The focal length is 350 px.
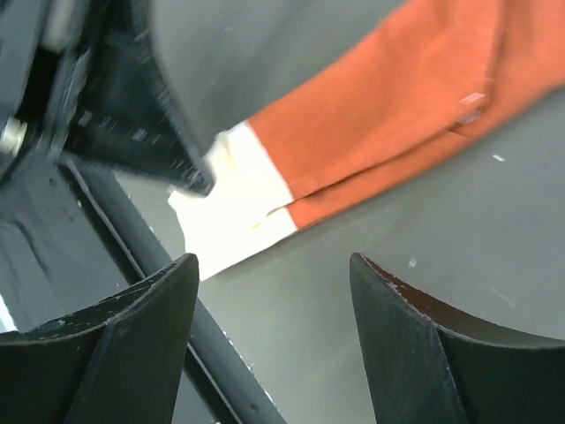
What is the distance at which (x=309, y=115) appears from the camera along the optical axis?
0.20 meters

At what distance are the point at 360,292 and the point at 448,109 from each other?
108 mm

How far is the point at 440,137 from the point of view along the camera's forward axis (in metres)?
0.18

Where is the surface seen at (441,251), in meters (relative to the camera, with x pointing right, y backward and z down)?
(0.088, -0.189, 0.020)

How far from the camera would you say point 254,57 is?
23.9 cm

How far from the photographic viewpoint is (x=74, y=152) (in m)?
0.17

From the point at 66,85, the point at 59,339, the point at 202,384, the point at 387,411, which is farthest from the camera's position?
the point at 202,384

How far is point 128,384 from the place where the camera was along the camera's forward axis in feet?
0.26

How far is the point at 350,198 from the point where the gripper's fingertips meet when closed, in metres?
0.07

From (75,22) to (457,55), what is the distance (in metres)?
0.18

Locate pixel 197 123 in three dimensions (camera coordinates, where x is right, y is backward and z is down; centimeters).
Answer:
(-6.2, -25.1, -6.7)

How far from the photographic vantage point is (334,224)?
0.692 ft

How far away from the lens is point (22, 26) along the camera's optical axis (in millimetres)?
129

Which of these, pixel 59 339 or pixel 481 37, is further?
pixel 481 37

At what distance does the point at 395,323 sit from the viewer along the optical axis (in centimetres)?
9.2

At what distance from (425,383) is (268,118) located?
172 mm

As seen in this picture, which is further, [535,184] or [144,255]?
[144,255]

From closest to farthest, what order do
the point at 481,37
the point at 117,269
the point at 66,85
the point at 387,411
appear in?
the point at 387,411, the point at 66,85, the point at 481,37, the point at 117,269

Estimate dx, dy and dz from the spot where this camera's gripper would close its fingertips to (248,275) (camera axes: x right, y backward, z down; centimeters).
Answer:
(-1.9, -7.9, 1.9)

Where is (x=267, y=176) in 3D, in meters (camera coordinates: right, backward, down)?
(-0.009, -0.210, -0.023)

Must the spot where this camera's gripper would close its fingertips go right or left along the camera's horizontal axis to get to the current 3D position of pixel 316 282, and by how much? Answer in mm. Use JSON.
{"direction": "right", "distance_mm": 25}

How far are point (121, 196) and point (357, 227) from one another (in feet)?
0.61

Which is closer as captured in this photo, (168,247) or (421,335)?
(421,335)

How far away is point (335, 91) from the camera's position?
0.20m

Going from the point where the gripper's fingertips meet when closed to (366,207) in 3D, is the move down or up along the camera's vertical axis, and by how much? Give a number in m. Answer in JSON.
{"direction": "up", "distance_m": 0.025}

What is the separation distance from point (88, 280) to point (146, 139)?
0.15 m

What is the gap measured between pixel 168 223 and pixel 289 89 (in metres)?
0.13
